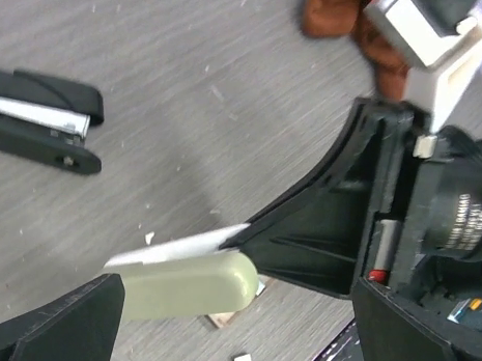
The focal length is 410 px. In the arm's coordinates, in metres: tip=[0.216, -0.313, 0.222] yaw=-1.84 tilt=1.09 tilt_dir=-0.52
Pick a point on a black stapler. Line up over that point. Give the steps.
Black stapler: pixel (27, 114)
Where the gripper would land: (180, 288)
Offset right in the image ≈ -0.087 m
Offset up in the image ≈ 0.126 m
Image right, in the arm's axes = (cos(yaw), sin(yaw)) = (cos(-1.84), sin(-1.84)) = (-0.266, -0.964)
Image up, in the arm's axes = (-sin(yaw), cos(yaw)) = (0.964, -0.266)
Move = offset right × image right + offset up × image up = -0.087 × (-0.266, -0.964) + 0.126 × (0.964, -0.266) = (0.145, 0.050) m
Target = tip + move = (0.216, -0.313) + (0.145, 0.050) = (0.361, -0.263) m
Length of the move = √(0.145² + 0.050²) = 0.153 m
Lined up already (within 0.02 m)? 0.153 ≥ 0.02, so no
